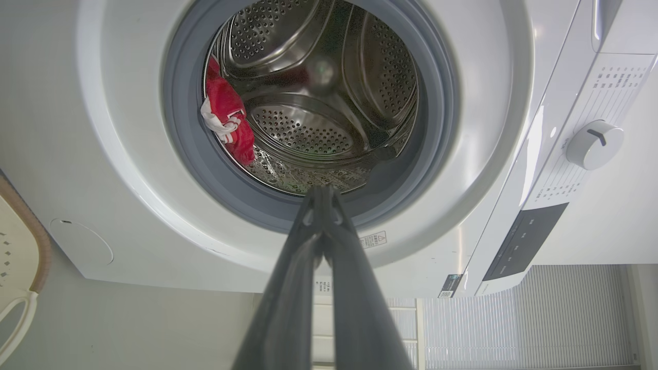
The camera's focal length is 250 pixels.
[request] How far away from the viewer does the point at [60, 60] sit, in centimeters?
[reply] The camera is 25.8 centimeters from the point at [60, 60].
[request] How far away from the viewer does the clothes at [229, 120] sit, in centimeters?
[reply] The camera is 39.7 centimeters from the clothes at [229, 120].
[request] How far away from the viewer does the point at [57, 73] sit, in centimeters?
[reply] The camera is 26.5 centimeters from the point at [57, 73].
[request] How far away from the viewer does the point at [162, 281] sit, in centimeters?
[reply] The camera is 46.3 centimeters from the point at [162, 281].
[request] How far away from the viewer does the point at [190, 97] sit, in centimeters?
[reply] The camera is 31.5 centimeters from the point at [190, 97].
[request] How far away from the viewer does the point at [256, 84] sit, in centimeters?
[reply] The camera is 67.1 centimeters from the point at [256, 84].
